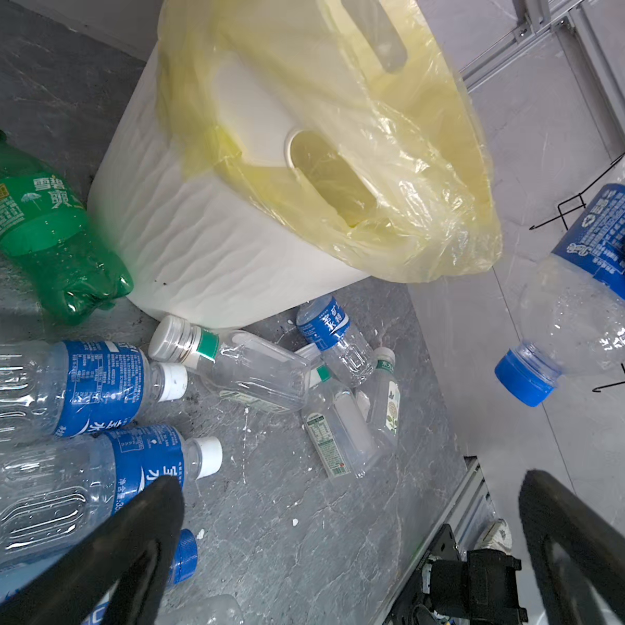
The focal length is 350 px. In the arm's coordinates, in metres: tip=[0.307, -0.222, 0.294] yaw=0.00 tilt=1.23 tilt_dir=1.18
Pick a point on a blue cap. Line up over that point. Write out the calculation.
Blue cap: pixel (515, 374)
Where the gripper would land: (59, 533)
Gap right in the image ~ 0.122 m
Gap up in the image ~ 0.065 m
Image right, in the arm's axes = (cos(yaw), sin(yaw)) = (cos(0.00), sin(0.00)) = (1.000, 0.000)
Image up, in the arm's axes = (-sin(yaw), cos(yaw)) = (0.000, 1.000)
Move = gap right * image right + gap up * image up = 0.122 * (1.000, 0.000) + 0.065 * (0.000, 1.000) = (0.122, 0.065) m
Goal = tip + move = (0.307, -0.222) + (0.122, 0.065) = (0.429, -0.157) m
Distance to move = sqrt(0.122**2 + 0.065**2) = 0.138 m
Already lined up (within 0.02 m)? 0.138 >= 0.02, so no
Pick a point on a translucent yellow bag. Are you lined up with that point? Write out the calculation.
Translucent yellow bag: pixel (376, 178)
Where the gripper would land: (59, 533)
Gap right in the image ~ 0.009 m
Gap up in the image ~ 0.125 m
Image right, in the arm's axes = (cos(yaw), sin(yaw)) = (cos(0.00), sin(0.00)) = (1.000, 0.000)
Image up, in the arm's axes = (-sin(yaw), cos(yaw)) = (0.000, 1.000)
Move = gap right * image right + gap up * image up = 0.009 * (1.000, 0.000) + 0.125 * (0.000, 1.000) = (0.009, 0.125) m
Goal = tip + move = (0.307, -0.222) + (0.009, 0.125) = (0.316, -0.097) m
Distance to move = sqrt(0.009**2 + 0.125**2) = 0.125 m
Lined up (within 0.02 m)? 0.125 >= 0.02, so no
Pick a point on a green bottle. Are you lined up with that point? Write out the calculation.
Green bottle: pixel (22, 200)
Where the gripper would land: (59, 533)
Gap right in the image ~ -0.110 m
Gap up in the image ~ 0.181 m
Image right, in the arm's axes = (cos(yaw), sin(yaw)) = (cos(0.00), sin(0.00)) = (1.000, 0.000)
Image up, in the arm's axes = (-sin(yaw), cos(yaw)) = (0.000, 1.000)
Move = gap right * image right + gap up * image up = -0.110 * (1.000, 0.000) + 0.181 * (0.000, 1.000) = (-0.110, 0.181) m
Goal = tip + move = (0.307, -0.222) + (-0.110, 0.181) = (0.197, -0.041) m
Distance to move = sqrt((-0.110)**2 + 0.181**2) = 0.212 m
Lined up (within 0.02 m)? 0.212 >= 0.02, so no
